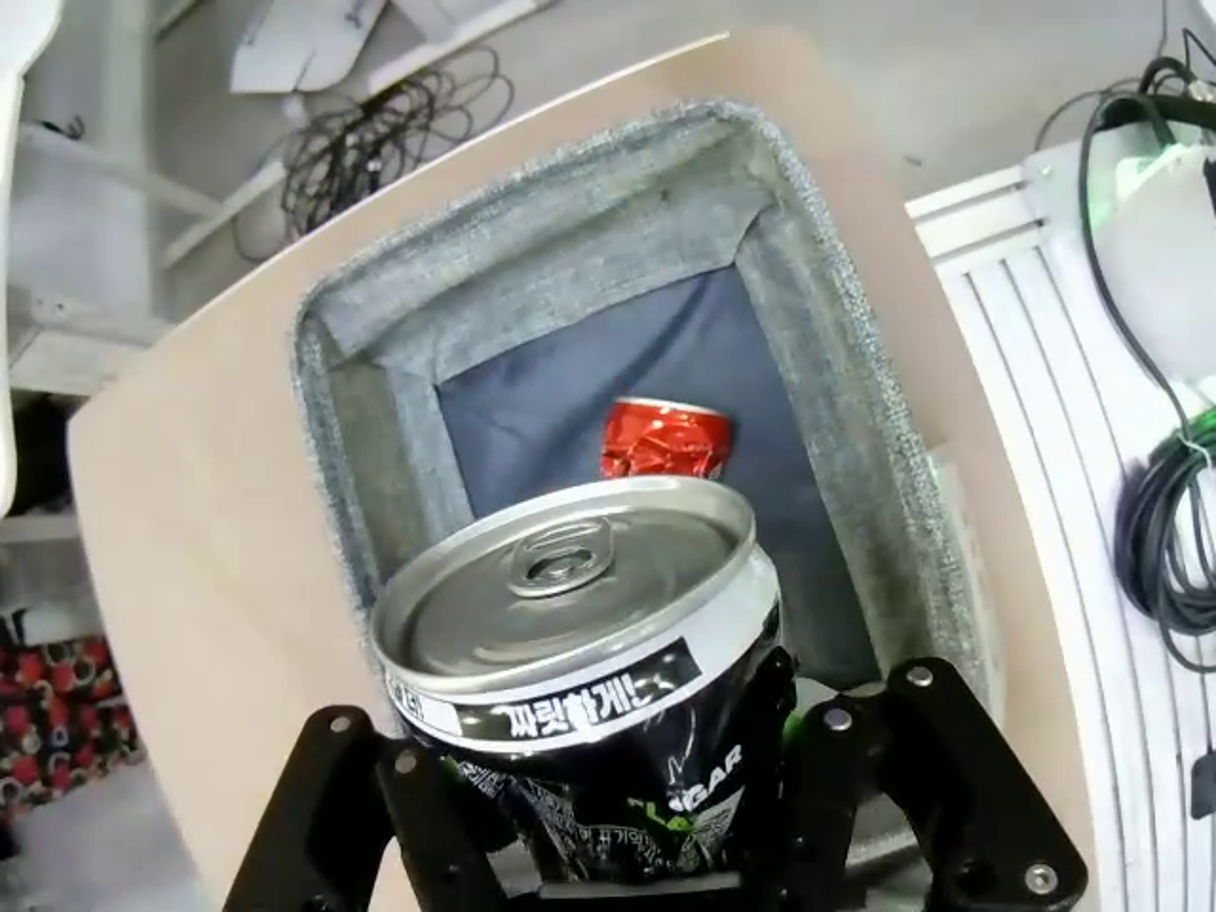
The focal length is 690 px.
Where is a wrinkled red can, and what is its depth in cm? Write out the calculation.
Position in the image: (665, 437)
Edge pixels: (603, 437), (734, 437)
Apparent size = 734 - 603 = 131 px
Real size: about 5.3 cm
Distance = focal length * real size / apparent size = 690 * 5.3 / 131 = 27.9 cm
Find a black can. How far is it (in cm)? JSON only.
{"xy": [580, 713], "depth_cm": 9.2}
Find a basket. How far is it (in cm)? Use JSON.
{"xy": [363, 407], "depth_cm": 30.6}
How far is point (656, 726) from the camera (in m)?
0.092
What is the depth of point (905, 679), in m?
0.109
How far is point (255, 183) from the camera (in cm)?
148.2
